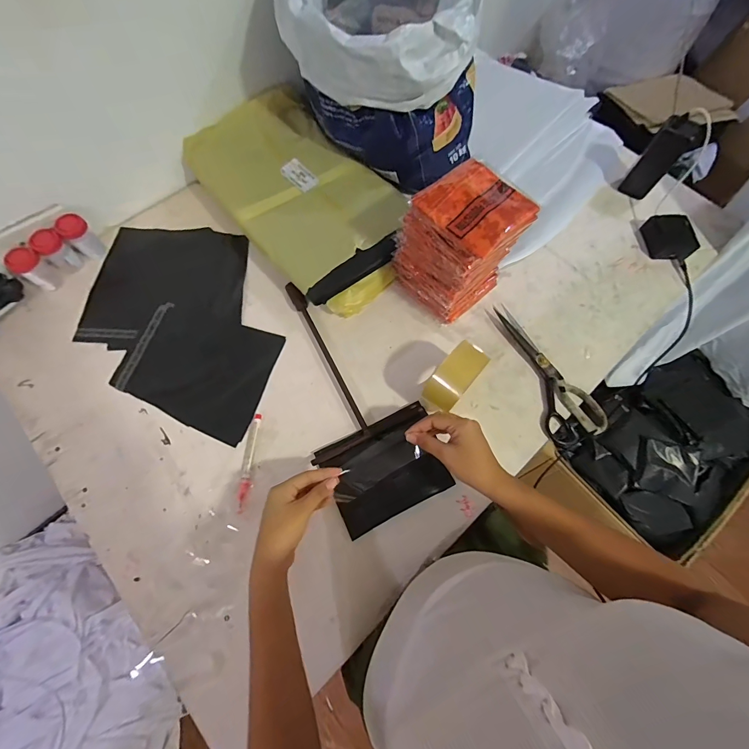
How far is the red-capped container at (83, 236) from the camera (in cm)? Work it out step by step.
Opposite edges: (60, 216), (102, 258)
Physical span across the line of sight ≈ 10.3 cm
Span in the image = √((102 − 60)² + (258 − 216)²) = 59 px
Focal length ≈ 360 px
Depth = focal length × physical span ÷ span in the image = 360 × 10.3 ÷ 59 = 62.8 cm
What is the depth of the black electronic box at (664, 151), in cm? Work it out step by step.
Opposite edges: (689, 113), (618, 192)
Physical span across the line of sight ≈ 19.5 cm
Span in the image = √((689 − 618)² + (192 − 113)²) = 106 px
Depth = focal length × physical span ÷ span in the image = 360 × 19.5 ÷ 106 = 66.2 cm
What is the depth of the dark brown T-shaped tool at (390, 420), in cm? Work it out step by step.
Opposite edges: (287, 284), (425, 414)
Physical span across the line of sight ≈ 30.5 cm
Span in the image = √((425 − 287)² + (414 − 284)²) = 190 px
Depth = focal length × physical span ÷ span in the image = 360 × 30.5 ÷ 190 = 57.8 cm
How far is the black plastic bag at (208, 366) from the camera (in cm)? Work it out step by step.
Opposite edges: (137, 336), (262, 395)
Physical span across the line of sight ≈ 22.0 cm
Span in the image = √((262 − 137)² + (395 − 336)²) = 138 px
Depth = focal length × physical span ÷ span in the image = 360 × 22.0 ÷ 138 = 57.4 cm
